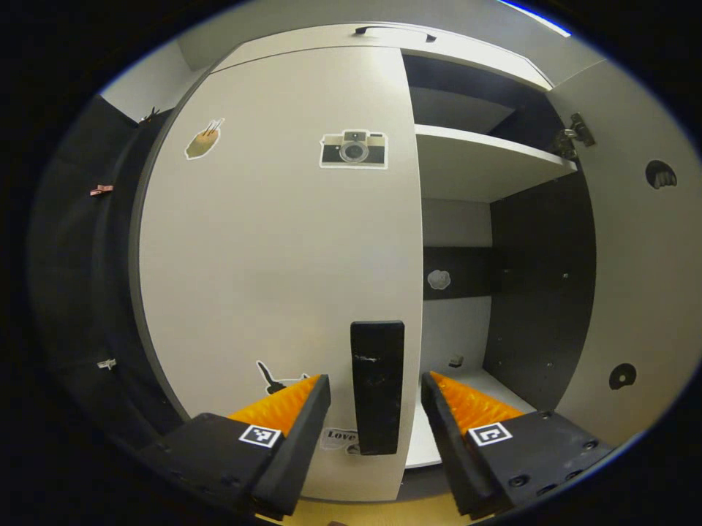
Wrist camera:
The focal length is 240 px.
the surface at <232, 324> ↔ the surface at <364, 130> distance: 192 mm
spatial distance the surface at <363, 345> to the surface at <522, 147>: 275 mm
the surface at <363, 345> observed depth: 118 mm
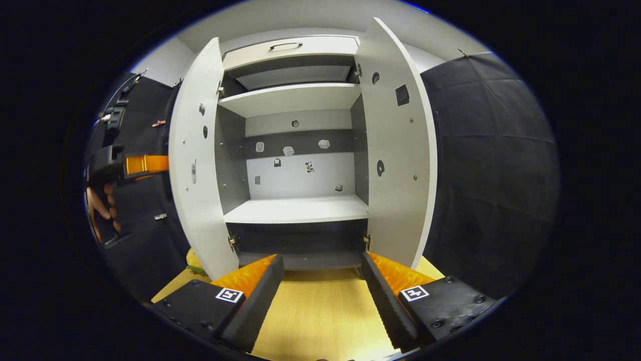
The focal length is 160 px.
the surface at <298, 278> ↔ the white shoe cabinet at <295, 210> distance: 323 mm
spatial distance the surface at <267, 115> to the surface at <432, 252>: 1353 mm
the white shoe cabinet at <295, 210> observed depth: 523 mm
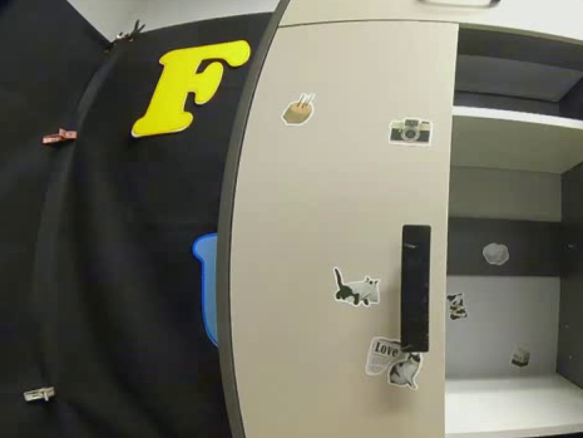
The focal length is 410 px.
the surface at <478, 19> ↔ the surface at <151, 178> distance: 757 mm
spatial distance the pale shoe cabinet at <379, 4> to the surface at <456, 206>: 431 mm
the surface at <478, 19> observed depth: 452 mm
